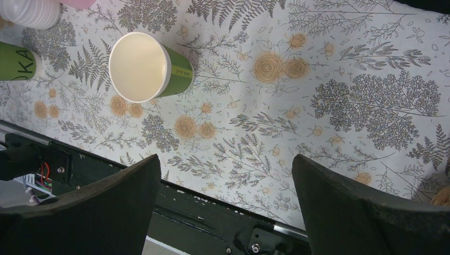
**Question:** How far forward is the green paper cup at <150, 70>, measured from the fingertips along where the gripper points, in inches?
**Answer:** approx. 8.4 inches

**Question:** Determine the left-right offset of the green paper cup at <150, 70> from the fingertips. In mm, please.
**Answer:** left 116 millimetres

